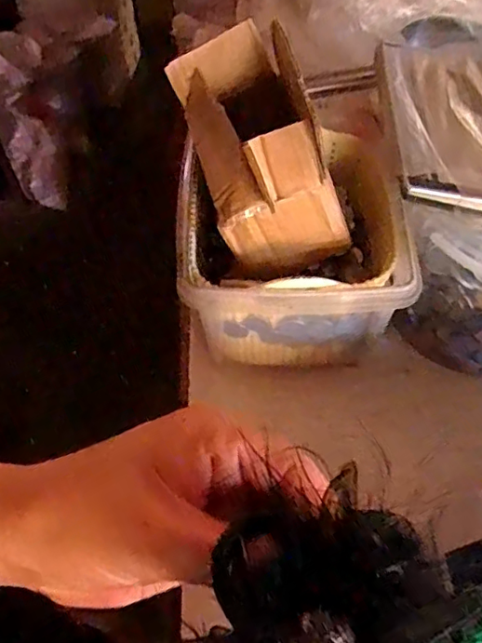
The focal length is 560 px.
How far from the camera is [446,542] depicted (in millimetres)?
326

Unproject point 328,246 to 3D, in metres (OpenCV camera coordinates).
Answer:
(0.064, -0.055, 0.403)

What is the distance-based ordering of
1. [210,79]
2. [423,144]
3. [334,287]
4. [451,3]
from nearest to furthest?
[423,144] → [334,287] → [210,79] → [451,3]

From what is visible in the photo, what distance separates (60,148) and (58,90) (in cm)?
21.9

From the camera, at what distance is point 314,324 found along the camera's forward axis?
0.384 metres

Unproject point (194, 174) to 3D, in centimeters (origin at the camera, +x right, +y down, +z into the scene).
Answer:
(-3.6, -11.2, 42.5)

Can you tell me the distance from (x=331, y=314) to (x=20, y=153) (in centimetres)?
192.8

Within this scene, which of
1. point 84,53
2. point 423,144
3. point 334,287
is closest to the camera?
point 423,144

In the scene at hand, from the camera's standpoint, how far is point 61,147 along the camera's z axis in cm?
210.3

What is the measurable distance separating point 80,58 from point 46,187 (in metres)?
0.486

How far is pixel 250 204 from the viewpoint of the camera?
0.356m

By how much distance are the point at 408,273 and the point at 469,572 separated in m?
0.179

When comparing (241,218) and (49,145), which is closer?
(241,218)

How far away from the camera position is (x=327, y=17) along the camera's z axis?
0.489m

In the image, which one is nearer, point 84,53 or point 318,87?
point 318,87

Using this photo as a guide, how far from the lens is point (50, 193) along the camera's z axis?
2.128 metres

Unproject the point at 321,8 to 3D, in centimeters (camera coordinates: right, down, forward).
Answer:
(7.1, -27.7, 49.1)

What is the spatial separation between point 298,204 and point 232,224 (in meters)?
0.045

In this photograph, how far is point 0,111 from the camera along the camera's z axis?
188.8 centimetres

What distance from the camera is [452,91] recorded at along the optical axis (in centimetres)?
35.7

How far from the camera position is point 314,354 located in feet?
1.389

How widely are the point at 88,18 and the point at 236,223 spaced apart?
2002 millimetres

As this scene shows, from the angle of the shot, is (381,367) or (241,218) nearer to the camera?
(241,218)
